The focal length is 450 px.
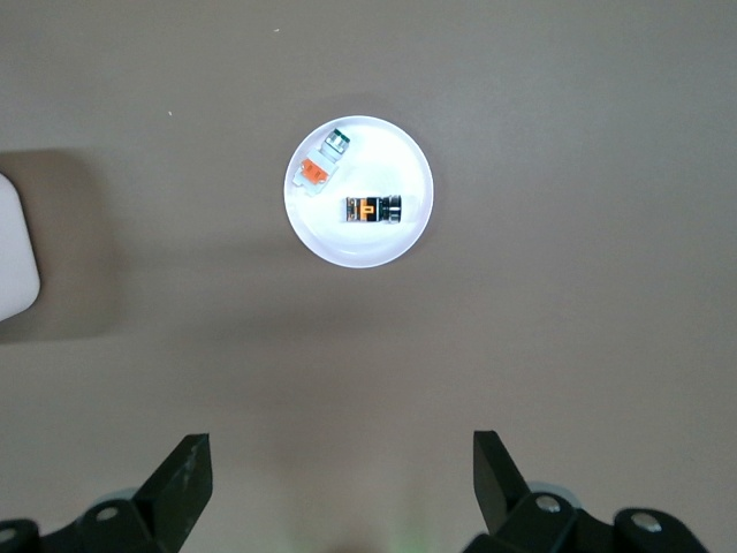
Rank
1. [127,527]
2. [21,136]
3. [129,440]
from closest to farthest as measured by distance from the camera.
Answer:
[127,527] → [21,136] → [129,440]

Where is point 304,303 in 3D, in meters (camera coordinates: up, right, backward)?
(-0.034, -0.089, -0.598)

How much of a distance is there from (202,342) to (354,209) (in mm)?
284

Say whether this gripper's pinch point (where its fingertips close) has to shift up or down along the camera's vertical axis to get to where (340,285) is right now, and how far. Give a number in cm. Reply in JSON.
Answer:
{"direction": "up", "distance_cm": 5.1}

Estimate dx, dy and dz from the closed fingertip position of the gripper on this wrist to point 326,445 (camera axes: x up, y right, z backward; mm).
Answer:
(-182, -54, -479)

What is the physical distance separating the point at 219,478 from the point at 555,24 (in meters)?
0.754

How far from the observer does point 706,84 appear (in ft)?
1.691

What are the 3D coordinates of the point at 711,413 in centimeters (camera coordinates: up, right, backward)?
(-18.5, 46.6, -60.5)

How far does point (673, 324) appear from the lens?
58.0 cm

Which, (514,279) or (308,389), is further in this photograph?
(308,389)

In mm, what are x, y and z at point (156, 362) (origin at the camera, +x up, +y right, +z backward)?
(-119, -304, -627)

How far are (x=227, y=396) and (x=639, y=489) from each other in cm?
60.7

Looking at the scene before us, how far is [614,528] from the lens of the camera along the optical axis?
99 mm

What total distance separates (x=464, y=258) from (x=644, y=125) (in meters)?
0.264

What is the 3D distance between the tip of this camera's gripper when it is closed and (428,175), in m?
0.427

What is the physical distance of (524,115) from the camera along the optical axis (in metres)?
0.533

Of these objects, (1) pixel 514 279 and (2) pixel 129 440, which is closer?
(1) pixel 514 279

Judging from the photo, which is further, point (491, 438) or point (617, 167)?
point (617, 167)

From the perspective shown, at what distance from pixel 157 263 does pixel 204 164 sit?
149 mm

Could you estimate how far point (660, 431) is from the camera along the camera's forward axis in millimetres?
615

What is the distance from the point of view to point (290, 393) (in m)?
0.628

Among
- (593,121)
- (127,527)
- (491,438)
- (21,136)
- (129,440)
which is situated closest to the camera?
(127,527)

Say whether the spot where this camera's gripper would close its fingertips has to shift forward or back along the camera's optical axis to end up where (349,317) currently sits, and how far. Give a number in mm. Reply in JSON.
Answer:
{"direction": "forward", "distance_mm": 436}

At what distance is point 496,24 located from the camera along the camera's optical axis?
0.513 meters

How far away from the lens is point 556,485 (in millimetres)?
641

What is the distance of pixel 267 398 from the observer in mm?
631

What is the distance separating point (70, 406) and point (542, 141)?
0.748 metres
